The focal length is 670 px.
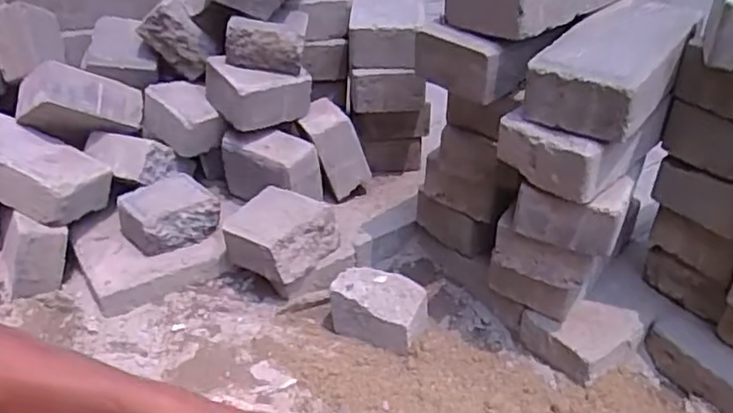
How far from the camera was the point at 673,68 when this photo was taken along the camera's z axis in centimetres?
64.6

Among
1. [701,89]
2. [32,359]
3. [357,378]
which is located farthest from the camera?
[357,378]

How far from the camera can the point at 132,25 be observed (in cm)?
92.4

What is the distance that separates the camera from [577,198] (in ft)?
2.089

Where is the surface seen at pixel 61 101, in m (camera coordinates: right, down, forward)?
(-0.402, -0.138, 0.877)

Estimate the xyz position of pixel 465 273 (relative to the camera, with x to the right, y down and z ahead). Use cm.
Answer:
(13.2, 9.0, 88.8)

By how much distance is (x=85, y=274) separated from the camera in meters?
0.873

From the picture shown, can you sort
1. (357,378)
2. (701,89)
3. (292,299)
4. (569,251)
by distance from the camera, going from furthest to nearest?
(292,299) > (357,378) > (569,251) > (701,89)

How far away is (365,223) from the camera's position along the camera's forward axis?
3.051 ft

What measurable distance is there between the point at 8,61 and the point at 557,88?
28.50 inches

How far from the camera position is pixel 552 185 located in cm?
64.7

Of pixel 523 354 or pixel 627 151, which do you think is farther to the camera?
pixel 523 354

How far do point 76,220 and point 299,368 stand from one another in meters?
0.354

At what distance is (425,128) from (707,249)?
44.9 cm

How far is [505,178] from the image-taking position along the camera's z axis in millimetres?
752

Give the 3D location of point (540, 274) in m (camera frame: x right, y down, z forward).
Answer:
(0.192, 0.075, 0.735)

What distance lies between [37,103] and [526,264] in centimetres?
65.3

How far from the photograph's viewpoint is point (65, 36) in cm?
95.5

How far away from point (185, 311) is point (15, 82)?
39.4cm

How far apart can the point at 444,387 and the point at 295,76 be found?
0.441 m

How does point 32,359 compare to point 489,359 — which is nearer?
point 32,359

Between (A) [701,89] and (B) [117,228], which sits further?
(B) [117,228]

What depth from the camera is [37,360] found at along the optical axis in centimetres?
37.3
